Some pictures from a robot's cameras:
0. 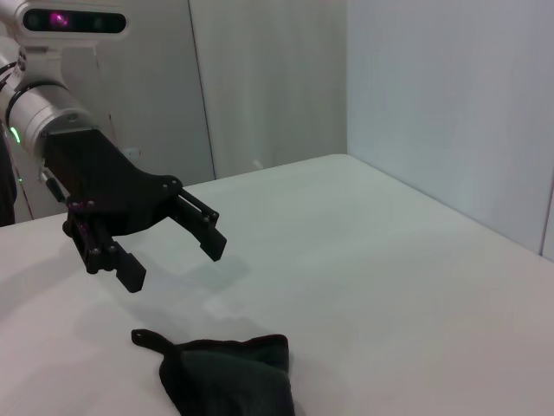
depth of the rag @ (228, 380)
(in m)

0.377

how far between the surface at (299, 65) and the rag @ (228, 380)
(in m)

0.996

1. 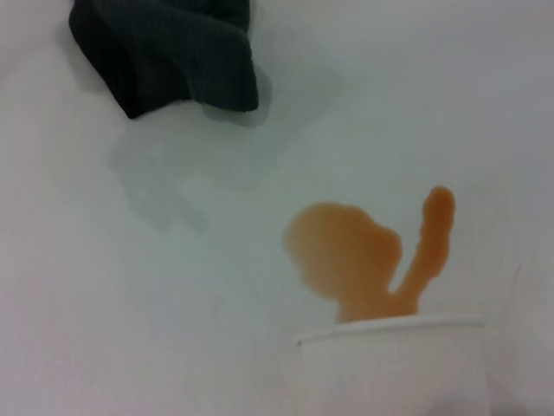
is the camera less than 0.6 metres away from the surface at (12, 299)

yep

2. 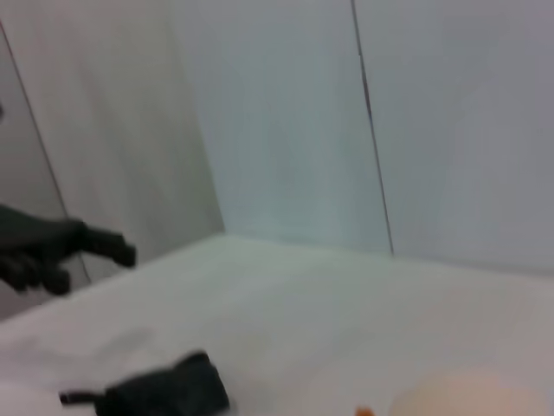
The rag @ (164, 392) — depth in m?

0.415

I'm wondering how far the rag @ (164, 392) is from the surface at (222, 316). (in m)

0.162

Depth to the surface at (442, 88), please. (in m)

0.556

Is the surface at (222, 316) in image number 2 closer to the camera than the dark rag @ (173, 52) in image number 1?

nope

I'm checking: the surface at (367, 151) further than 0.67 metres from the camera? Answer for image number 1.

nope

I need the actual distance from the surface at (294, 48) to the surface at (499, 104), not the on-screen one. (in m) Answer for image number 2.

0.288

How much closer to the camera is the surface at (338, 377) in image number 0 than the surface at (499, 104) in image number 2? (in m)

0.109

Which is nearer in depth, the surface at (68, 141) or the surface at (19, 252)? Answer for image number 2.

surface at (19, 252)

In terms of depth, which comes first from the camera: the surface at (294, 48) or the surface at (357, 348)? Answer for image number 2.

surface at (357, 348)

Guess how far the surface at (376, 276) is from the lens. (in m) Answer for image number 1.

0.241

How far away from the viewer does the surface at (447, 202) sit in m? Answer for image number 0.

0.663

